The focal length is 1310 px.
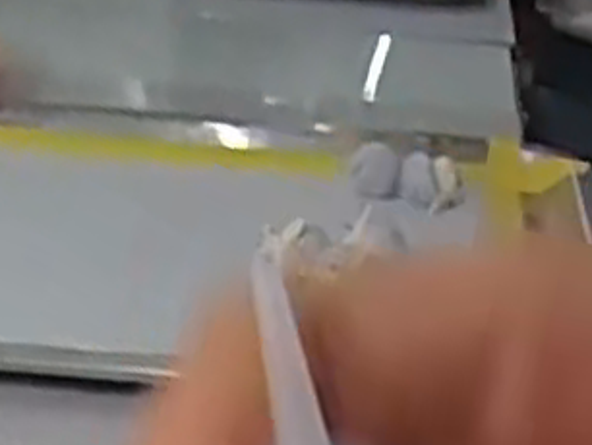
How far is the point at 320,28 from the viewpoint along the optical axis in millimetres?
1019

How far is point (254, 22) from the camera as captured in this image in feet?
3.366

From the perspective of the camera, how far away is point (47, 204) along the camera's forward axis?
26.55 inches

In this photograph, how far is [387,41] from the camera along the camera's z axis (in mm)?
961

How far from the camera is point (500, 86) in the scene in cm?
95.2

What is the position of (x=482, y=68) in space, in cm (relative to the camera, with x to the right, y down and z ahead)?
(13.6, -11.2, 94.6)

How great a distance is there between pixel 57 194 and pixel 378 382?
0.556m

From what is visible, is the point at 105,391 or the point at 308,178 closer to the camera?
the point at 105,391

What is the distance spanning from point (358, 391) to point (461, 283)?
0.016 metres

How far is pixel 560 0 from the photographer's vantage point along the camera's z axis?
1399 mm

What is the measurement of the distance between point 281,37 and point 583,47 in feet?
1.580

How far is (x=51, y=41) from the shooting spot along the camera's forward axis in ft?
3.271

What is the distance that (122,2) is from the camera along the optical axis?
1006 millimetres

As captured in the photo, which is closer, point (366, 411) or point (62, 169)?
point (366, 411)

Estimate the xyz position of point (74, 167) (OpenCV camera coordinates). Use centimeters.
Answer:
(-10.9, -2.7, 65.3)

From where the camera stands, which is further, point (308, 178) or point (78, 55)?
point (78, 55)

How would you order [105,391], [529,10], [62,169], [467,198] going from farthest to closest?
1. [529,10]
2. [62,169]
3. [467,198]
4. [105,391]

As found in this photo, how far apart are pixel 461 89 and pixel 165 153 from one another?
0.390 m

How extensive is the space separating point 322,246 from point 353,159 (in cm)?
12.0

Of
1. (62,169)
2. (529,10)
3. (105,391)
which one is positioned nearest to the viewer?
(105,391)

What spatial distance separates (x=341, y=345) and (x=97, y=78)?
0.894m

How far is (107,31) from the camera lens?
3.283ft

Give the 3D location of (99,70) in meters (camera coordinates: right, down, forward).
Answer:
(-0.149, -0.115, 1.000)
